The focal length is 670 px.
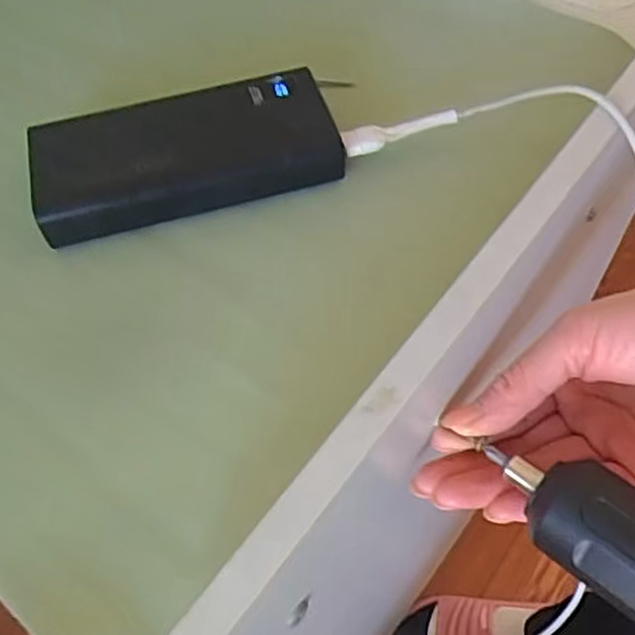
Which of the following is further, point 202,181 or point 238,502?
point 202,181

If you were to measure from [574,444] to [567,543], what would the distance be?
0.198 ft

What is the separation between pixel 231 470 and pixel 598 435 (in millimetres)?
145

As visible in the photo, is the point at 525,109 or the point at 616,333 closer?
the point at 616,333

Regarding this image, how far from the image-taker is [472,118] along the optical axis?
0.323 meters

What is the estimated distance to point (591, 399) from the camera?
272mm

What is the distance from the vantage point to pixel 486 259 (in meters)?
0.230

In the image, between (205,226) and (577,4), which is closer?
(205,226)

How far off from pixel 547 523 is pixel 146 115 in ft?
0.825

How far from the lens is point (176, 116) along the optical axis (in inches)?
12.87

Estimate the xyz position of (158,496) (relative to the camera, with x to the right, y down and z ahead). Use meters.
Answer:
(-0.058, 0.066, 0.247)

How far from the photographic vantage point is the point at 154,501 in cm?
24.6

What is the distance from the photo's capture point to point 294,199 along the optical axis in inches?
12.66

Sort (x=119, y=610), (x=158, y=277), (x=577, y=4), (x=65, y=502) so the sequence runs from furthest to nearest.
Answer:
(x=577, y=4), (x=158, y=277), (x=65, y=502), (x=119, y=610)

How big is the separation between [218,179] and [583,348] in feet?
0.565

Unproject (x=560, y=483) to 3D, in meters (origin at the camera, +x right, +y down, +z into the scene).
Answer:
(0.081, 0.055, 0.224)

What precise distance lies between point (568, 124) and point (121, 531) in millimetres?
262

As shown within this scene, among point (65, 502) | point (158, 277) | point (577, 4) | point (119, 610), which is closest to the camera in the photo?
point (119, 610)

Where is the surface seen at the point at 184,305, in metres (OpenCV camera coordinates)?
(-0.059, -0.005, 0.295)

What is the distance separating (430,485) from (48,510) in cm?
14.0

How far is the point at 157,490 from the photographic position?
0.248 meters

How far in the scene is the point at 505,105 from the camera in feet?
1.035

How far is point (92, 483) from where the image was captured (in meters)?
0.249
